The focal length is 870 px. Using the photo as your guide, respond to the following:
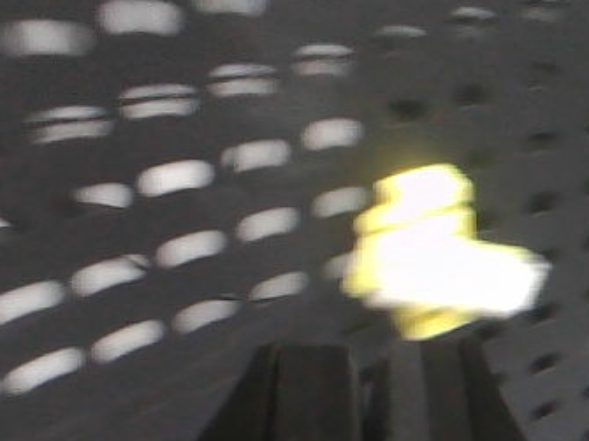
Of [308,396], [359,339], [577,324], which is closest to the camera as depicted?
[308,396]

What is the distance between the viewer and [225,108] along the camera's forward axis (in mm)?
163

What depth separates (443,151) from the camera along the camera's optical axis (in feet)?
0.60

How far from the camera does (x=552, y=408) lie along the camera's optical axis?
229 mm

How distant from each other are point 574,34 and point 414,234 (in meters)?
0.06

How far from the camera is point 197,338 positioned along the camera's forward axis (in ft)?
0.60

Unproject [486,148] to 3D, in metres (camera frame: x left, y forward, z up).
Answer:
(-0.042, 0.186, 0.016)

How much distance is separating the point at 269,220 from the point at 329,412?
8.7cm

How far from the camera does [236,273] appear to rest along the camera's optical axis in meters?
0.18

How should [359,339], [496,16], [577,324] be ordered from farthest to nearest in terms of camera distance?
[577,324], [359,339], [496,16]

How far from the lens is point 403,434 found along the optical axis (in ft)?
0.29

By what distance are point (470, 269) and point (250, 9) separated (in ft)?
0.23

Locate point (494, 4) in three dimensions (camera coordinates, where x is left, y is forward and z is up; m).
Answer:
(-0.040, 0.171, 0.044)

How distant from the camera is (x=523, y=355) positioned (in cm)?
21.6

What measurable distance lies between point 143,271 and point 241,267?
2.0 centimetres

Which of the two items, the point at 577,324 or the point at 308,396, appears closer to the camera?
the point at 308,396

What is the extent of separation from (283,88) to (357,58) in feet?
0.05

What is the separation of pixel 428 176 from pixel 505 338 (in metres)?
0.05

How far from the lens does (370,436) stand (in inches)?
3.63

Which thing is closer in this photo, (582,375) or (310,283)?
(310,283)

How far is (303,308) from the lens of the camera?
188 millimetres

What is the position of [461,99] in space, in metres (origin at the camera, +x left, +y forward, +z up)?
(-0.035, 0.178, 0.025)
